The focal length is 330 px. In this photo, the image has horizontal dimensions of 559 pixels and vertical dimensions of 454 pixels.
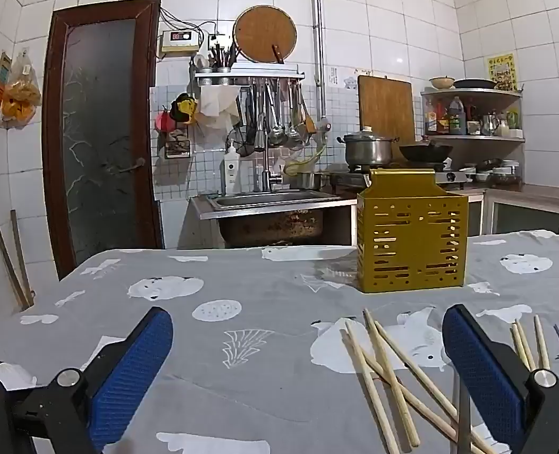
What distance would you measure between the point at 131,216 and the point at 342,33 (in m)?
1.66

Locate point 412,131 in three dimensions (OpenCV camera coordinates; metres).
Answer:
(0.891, -0.645, 2.031)

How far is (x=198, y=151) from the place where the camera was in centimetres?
166.0

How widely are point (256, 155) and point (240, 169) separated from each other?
0.11 metres

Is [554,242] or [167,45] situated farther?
[167,45]

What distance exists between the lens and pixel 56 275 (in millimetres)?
1533

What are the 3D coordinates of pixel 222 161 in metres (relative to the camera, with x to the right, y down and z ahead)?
(-0.305, -0.347, 1.701)

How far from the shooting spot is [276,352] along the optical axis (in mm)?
307

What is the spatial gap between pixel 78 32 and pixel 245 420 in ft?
6.46

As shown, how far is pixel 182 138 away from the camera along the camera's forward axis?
4.754 feet

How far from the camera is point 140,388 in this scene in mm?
82

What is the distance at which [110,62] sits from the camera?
1433 mm

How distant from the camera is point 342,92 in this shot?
1854 mm

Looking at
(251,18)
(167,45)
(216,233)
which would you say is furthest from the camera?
(251,18)

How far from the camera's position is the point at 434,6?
1966 mm

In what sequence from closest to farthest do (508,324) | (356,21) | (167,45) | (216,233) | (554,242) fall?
(508,324)
(554,242)
(216,233)
(167,45)
(356,21)

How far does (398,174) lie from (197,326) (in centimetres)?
35.7

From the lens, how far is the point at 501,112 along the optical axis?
6.062ft

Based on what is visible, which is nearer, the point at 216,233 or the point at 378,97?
the point at 216,233

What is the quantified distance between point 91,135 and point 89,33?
588mm

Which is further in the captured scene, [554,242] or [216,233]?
[216,233]

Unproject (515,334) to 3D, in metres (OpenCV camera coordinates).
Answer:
(0.244, 0.116, 0.266)

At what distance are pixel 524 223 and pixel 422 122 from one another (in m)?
1.04
